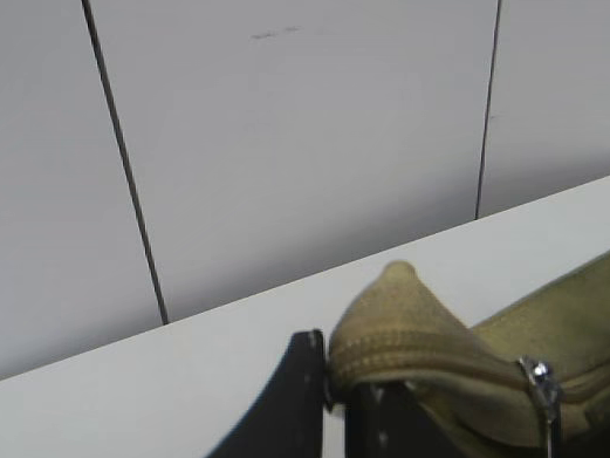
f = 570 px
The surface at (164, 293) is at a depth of 524 mm.
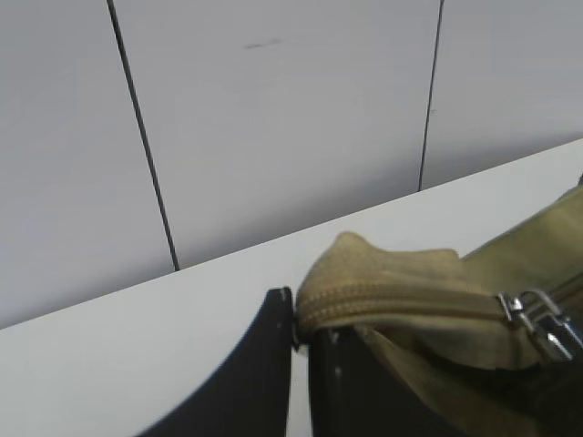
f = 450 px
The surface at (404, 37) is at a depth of 536 mm.
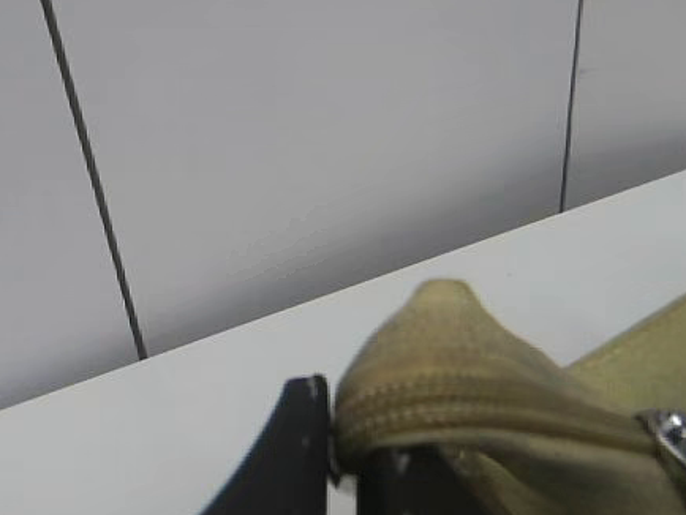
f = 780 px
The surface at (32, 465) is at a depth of 435 mm.
